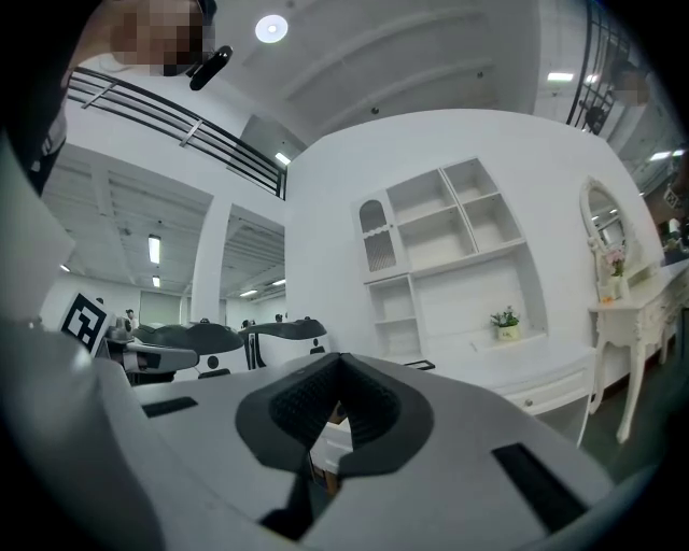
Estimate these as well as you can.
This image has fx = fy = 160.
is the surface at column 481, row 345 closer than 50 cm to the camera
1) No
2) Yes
1

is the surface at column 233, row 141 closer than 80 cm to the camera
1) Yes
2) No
2

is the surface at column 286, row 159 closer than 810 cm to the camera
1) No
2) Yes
2

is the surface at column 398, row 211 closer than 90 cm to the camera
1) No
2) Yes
1

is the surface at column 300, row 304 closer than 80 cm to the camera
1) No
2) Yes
1

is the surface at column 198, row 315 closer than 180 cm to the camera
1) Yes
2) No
1

